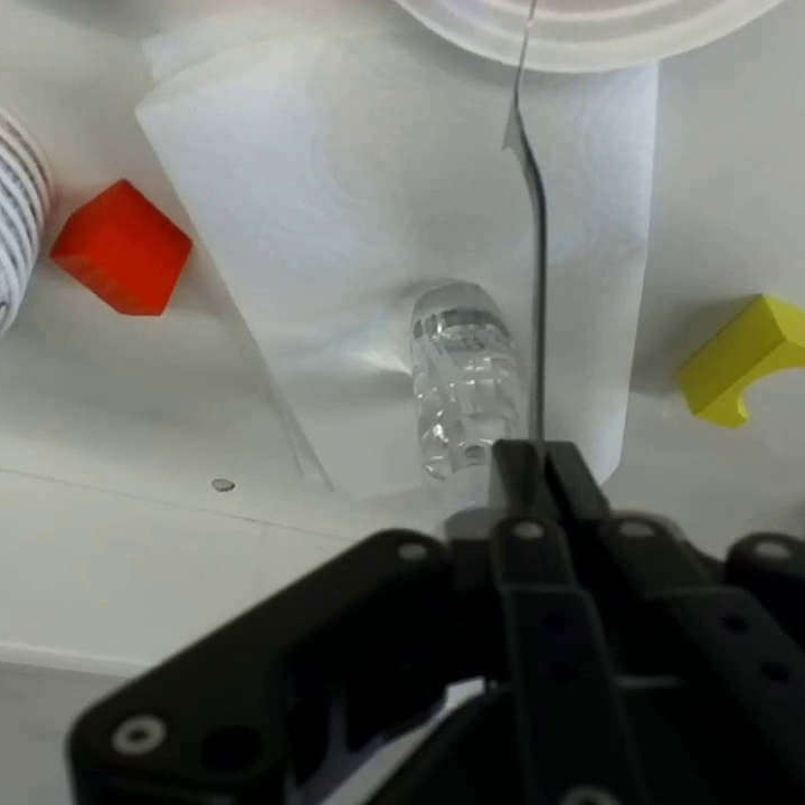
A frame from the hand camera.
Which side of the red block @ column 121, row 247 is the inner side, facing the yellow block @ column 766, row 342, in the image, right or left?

right

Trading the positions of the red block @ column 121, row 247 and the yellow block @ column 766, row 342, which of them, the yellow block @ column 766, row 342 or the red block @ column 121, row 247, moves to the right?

the red block

